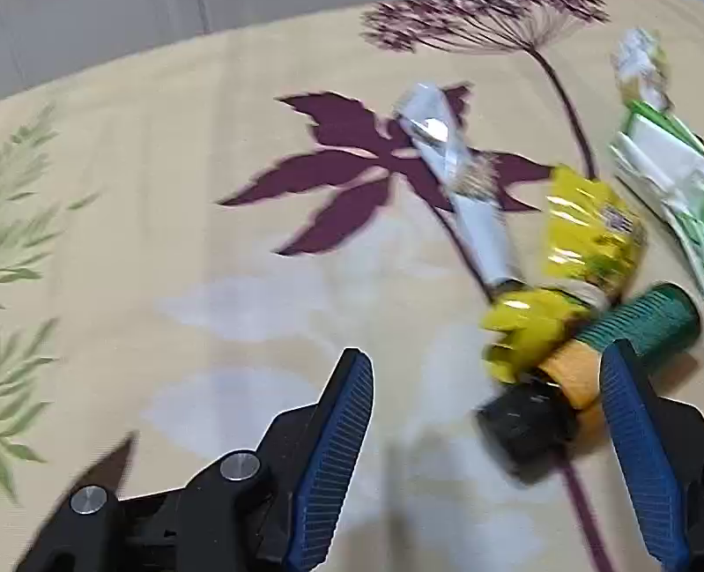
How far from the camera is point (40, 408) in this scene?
0.168 m

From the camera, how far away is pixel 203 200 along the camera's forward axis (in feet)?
0.737

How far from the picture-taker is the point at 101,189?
0.797 ft

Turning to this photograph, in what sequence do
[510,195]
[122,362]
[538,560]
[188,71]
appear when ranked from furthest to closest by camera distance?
[188,71] > [510,195] > [122,362] > [538,560]

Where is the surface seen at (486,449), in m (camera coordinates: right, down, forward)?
(0.035, 0.045, 0.140)

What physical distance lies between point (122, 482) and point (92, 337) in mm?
60

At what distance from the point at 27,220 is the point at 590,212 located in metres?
0.258

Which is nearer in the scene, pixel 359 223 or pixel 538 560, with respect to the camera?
pixel 538 560

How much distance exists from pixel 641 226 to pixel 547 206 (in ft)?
0.121

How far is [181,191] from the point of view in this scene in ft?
0.756

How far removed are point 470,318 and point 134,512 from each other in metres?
0.118

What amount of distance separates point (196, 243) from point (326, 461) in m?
0.137

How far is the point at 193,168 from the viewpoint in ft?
0.788

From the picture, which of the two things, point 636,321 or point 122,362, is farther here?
point 122,362

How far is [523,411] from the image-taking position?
0.125 metres

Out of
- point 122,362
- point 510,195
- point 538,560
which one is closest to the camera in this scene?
point 538,560

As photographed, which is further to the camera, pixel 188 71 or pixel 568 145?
pixel 188 71

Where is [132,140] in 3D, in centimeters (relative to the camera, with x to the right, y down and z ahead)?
(-12.2, -7.3, 26.7)

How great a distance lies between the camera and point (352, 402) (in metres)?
0.109

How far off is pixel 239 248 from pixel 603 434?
0.465ft

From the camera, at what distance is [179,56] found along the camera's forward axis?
1.079 feet

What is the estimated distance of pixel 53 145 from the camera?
0.927ft

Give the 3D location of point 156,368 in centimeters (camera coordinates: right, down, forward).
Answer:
(-6.7, 2.8, 17.3)
